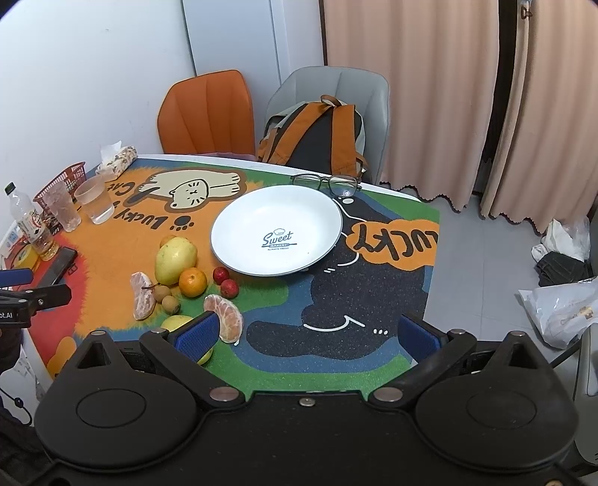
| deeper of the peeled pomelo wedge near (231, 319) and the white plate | the white plate |
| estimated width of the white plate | 8.0 inches |
